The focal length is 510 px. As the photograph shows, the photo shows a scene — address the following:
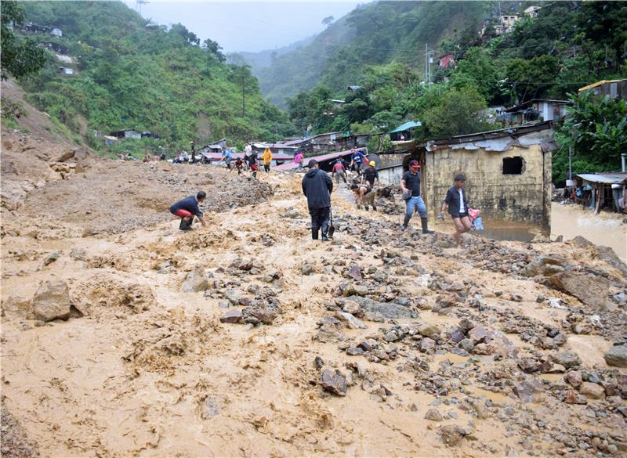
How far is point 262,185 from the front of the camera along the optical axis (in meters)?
15.8

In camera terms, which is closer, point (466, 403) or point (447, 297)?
point (466, 403)

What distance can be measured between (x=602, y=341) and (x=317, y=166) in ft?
15.8

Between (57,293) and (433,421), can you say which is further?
(57,293)

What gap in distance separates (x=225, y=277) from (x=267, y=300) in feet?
3.59

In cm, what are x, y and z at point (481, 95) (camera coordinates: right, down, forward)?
(1125, -891, 3400)

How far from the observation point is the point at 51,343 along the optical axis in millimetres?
4746

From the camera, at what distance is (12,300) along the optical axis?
5.53 m

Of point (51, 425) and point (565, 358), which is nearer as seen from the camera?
point (51, 425)

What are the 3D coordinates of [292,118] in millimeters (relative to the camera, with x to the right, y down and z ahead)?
(-2333, -12415, 57094)

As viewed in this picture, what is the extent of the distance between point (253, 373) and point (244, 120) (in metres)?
57.1

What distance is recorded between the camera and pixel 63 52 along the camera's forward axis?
190 ft

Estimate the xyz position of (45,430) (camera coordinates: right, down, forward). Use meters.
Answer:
(-1.88, 1.41, 3.57)

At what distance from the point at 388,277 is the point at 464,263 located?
2160 millimetres

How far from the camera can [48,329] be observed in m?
5.00

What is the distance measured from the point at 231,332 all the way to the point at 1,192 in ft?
36.9

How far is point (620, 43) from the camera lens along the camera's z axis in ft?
112

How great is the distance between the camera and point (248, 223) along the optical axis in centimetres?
1053

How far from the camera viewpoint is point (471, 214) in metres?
9.16

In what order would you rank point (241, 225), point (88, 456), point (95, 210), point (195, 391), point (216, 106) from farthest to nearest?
point (216, 106), point (95, 210), point (241, 225), point (195, 391), point (88, 456)

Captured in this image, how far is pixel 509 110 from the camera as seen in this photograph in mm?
36000

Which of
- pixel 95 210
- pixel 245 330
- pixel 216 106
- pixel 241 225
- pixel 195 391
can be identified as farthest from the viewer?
pixel 216 106

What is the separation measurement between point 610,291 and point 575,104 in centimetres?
2583
